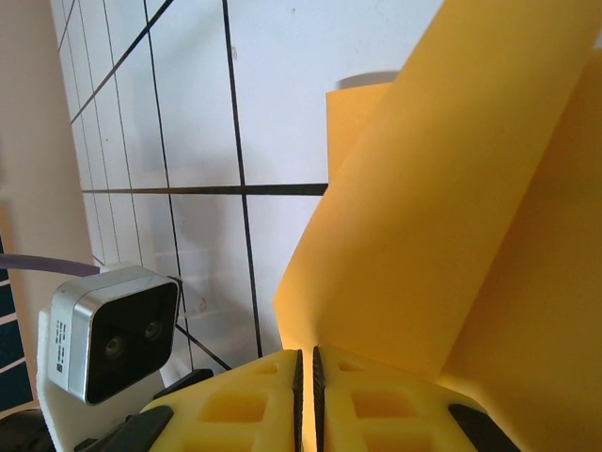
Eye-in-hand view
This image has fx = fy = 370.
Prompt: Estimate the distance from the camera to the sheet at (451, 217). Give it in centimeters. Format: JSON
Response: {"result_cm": 7.1}

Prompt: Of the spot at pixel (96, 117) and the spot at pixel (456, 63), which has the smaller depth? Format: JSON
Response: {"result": "spot at pixel (456, 63)"}

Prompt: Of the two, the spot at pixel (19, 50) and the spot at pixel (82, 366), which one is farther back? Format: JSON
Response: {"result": "spot at pixel (19, 50)"}

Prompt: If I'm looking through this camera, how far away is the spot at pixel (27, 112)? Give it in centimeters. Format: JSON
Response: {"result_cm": 54.6}

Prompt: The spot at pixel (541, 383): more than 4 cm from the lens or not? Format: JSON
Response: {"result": true}

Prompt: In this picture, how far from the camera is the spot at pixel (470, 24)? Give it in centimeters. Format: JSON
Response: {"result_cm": 6.4}

